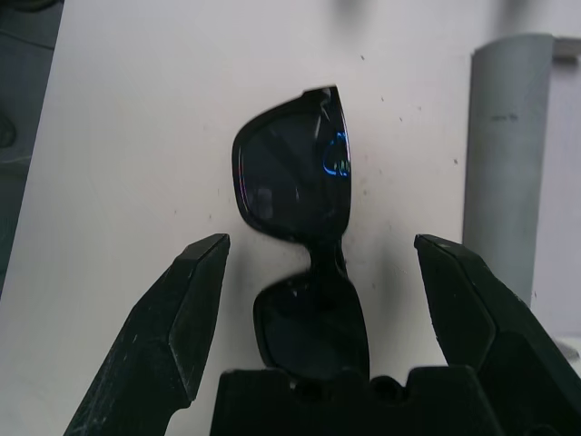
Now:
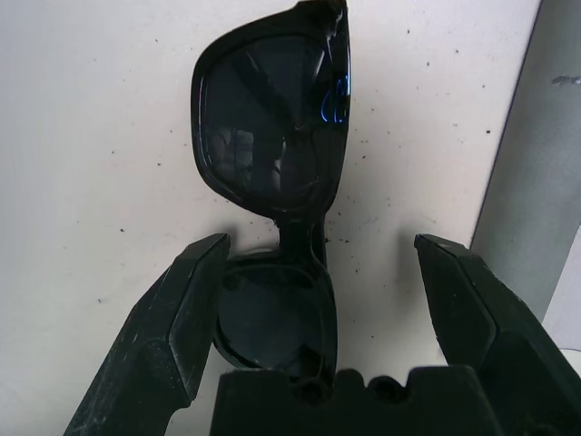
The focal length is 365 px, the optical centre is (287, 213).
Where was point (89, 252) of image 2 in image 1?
hidden
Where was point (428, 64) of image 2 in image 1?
[401, 119]
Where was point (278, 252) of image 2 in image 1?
[310, 272]
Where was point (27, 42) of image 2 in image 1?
[116, 140]
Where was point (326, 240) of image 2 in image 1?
[345, 261]
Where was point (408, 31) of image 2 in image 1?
[383, 99]
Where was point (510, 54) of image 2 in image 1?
[458, 105]
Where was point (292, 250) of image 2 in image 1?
[321, 269]
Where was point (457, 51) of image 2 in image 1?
[420, 108]
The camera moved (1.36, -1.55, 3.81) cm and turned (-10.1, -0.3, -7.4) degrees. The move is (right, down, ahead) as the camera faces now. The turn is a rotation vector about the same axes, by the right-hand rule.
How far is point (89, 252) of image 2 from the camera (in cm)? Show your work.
Match in image 1: hidden, so can't triangulate
Estimated depth ≈ 14.2 cm
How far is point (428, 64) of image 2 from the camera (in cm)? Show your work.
Match in image 1: (401, 119)
Lens distortion: small
Without the rotation = (401, 119) rotated by (10.1, 0.3, 7.4) degrees = (426, 63)
Disparity in x = 426 - 428 = -2 px, too small to triangulate
Estimated depth ≈ 13.2 cm
